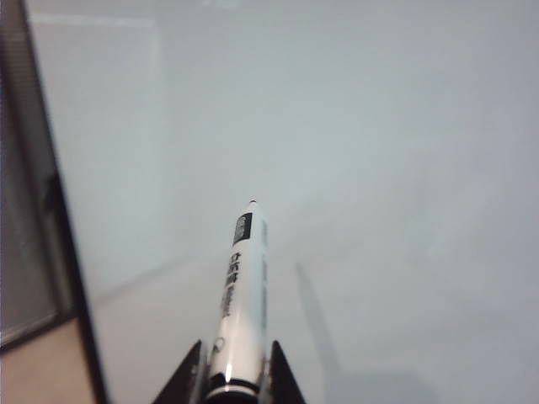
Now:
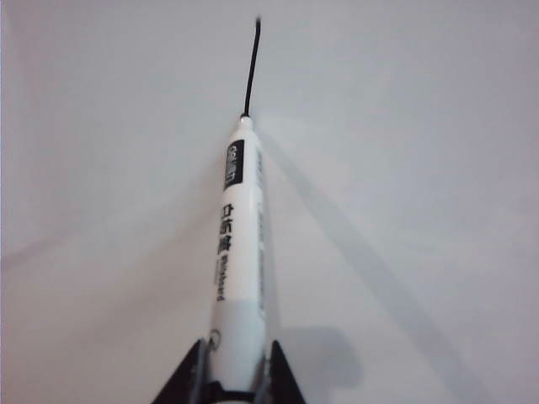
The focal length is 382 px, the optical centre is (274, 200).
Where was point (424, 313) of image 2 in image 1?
out of view
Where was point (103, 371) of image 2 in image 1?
out of view
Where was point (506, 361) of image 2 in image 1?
out of view
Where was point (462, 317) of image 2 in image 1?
out of view
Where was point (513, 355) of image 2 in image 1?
out of view
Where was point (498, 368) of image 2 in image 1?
out of view
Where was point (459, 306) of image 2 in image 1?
out of view
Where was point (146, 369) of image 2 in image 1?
out of view
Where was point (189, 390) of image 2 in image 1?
on the gripper
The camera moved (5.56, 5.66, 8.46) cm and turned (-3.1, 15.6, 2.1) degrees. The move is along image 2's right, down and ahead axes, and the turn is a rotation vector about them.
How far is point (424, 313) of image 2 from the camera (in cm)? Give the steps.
In image 1: out of view, so can't triangulate
Depth by eye: about 18.0 cm
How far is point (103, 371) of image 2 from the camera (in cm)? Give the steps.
In image 1: out of view, so can't triangulate
Depth by eye: about 31.5 cm
